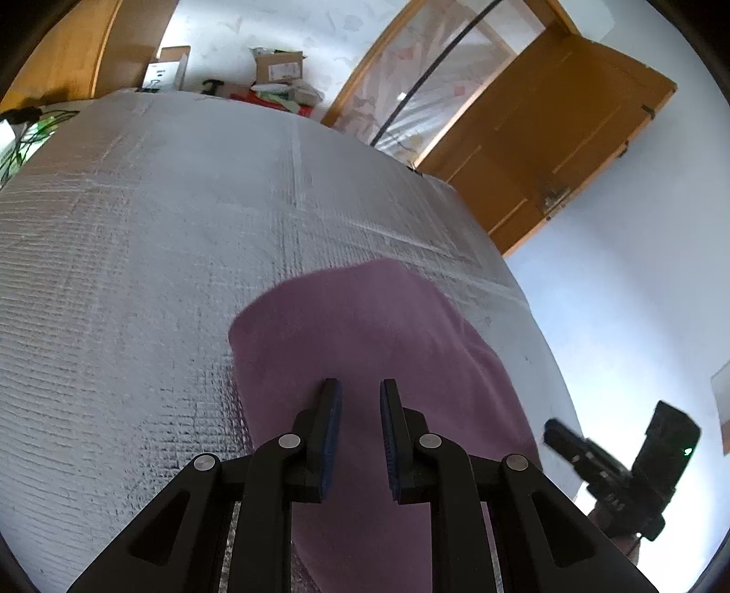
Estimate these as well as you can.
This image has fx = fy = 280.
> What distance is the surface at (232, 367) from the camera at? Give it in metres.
It's roughly 0.155 metres from the lens.
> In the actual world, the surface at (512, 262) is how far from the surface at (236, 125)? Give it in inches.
It's about 56.1 inches.
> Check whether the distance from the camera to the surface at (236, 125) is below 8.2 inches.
nope
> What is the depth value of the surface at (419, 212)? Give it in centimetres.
43.3 centimetres or so.
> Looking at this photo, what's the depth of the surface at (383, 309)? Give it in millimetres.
It's about 163 millimetres away.
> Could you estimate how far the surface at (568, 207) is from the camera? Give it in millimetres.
Roughly 1049 millimetres from the viewpoint.
